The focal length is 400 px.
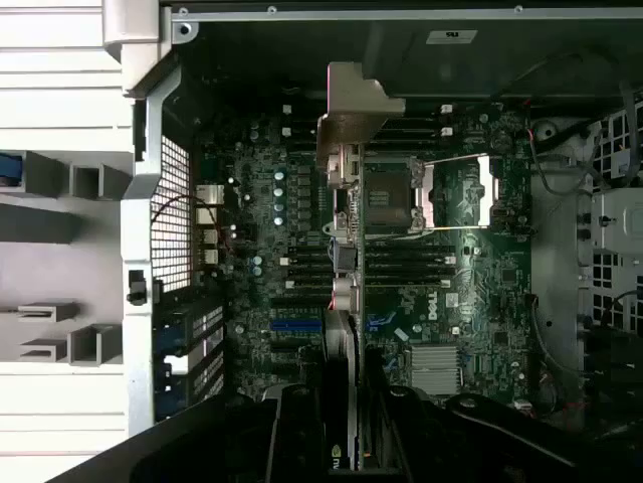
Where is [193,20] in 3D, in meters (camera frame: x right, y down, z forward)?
(-0.071, -0.126, 0.220)

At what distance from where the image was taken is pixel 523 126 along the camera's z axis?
0.362m

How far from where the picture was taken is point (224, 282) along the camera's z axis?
0.366 meters

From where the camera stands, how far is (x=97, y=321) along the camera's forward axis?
1.248 ft

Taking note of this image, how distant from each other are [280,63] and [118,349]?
0.961 ft

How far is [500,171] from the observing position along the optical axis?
36.4 cm

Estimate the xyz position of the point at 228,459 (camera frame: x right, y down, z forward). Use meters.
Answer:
(-0.022, 0.051, 0.094)

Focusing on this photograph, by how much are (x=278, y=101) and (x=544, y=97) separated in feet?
0.797

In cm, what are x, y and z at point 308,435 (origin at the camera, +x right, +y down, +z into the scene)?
(-0.3, 4.1, 8.5)

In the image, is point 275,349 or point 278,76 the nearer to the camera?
point 278,76

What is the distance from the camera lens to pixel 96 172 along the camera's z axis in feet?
1.186

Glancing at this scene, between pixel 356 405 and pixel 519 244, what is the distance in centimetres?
29.3

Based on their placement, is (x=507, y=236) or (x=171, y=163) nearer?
(x=171, y=163)

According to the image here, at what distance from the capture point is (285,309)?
365 millimetres

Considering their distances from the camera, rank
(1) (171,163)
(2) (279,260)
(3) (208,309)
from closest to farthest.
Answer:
(1) (171,163), (3) (208,309), (2) (279,260)

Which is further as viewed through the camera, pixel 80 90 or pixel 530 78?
pixel 80 90

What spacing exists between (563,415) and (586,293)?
0.115 meters

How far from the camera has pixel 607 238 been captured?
0.283 metres

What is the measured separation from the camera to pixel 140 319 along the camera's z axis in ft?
0.715

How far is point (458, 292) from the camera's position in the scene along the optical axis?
1.192 feet

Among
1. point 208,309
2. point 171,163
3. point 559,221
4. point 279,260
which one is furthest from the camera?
point 559,221

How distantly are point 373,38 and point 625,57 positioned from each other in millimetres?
186

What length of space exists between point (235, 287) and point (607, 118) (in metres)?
0.370
